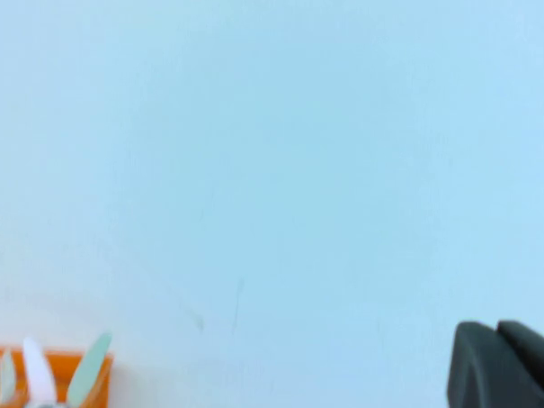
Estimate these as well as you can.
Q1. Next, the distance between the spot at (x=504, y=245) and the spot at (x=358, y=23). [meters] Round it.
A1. Somewhere around 0.26 meters.

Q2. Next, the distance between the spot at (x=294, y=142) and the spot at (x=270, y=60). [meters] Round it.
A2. Somewhere around 0.08 meters.

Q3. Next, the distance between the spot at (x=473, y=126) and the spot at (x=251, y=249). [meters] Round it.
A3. Somewhere around 0.25 meters.

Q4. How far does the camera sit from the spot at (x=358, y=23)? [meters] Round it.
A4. It's about 0.54 meters away.

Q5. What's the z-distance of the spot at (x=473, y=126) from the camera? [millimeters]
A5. The spot at (x=473, y=126) sits about 541 millimeters away.

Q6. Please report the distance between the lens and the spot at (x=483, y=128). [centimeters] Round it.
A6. Close to 54 centimeters.

